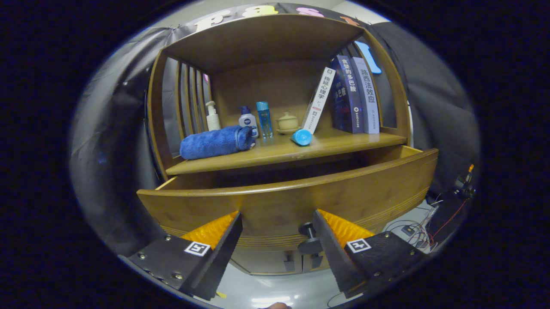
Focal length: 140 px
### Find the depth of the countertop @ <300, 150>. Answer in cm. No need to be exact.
The countertop @ <300, 150> is at a depth of 24 cm.

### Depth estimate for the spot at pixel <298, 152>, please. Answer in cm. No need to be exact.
Measured from the camera, the spot at pixel <298, 152> is 22 cm away.

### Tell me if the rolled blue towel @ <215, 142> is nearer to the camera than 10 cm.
No

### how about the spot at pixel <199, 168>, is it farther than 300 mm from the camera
No

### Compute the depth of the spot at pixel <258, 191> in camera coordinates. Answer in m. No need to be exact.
Seen from the camera, the spot at pixel <258, 191> lies at a depth of 0.15 m.

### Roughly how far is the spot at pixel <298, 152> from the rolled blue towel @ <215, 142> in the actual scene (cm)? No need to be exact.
Measured point to point, the spot at pixel <298, 152> and the rolled blue towel @ <215, 142> are 17 cm apart.

